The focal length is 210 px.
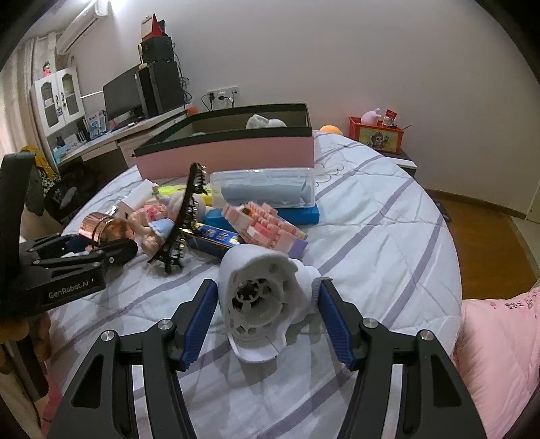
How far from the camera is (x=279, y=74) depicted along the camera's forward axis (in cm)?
104.9

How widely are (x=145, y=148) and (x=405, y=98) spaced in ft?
4.966

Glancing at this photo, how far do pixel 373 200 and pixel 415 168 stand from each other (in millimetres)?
1084

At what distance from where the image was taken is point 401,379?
0.245 ft

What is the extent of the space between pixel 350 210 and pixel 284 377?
0.154 metres

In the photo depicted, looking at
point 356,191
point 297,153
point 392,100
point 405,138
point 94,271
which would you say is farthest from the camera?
point 405,138

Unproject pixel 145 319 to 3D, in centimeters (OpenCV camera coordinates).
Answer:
(-8.5, 6.3, 12.1)

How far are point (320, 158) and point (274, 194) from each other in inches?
5.48

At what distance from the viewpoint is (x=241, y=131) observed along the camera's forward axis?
23.7 cm

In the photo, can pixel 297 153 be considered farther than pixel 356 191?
Yes

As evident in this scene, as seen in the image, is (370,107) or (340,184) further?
(370,107)

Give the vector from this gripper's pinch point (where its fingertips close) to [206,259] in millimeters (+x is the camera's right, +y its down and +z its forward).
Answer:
(-49, -14, 34)

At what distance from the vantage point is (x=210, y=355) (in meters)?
0.103

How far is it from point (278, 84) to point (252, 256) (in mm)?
1392

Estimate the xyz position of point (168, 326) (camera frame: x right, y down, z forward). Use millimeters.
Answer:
(-38, 37, 69)

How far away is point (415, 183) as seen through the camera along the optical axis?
0.222 meters

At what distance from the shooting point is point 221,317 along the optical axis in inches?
4.82

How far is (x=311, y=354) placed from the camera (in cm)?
10.0

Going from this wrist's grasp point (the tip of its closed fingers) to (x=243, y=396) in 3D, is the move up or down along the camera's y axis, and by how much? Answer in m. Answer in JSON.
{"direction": "down", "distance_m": 0.050}

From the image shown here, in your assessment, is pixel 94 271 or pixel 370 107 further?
pixel 370 107

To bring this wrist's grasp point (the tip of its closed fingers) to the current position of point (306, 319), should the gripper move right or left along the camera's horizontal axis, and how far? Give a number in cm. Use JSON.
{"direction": "right", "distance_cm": 2.3}

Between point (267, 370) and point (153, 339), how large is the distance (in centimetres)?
6.5

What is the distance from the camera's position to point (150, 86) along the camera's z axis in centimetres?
89.8

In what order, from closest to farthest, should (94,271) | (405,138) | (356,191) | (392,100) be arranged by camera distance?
(94,271) < (356,191) < (392,100) < (405,138)

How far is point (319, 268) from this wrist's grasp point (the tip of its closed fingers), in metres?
0.041

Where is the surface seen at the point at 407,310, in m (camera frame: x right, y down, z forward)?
(0.093, 0.052, 0.106)

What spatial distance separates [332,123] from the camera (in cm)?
120.7
